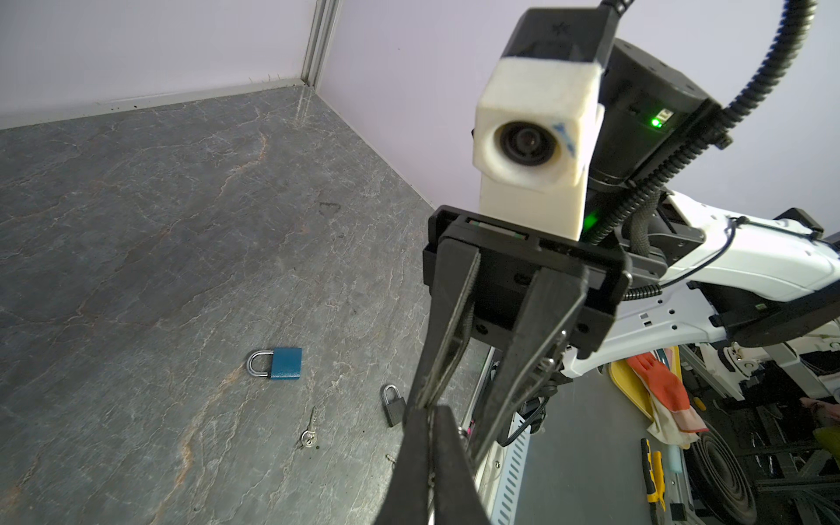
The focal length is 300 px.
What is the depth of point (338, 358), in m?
0.432
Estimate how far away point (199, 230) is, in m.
0.425
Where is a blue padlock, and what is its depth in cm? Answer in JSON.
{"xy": [287, 358], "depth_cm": 38.5}
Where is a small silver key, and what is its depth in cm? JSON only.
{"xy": [307, 438], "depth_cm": 36.3}
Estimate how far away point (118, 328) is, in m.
0.326
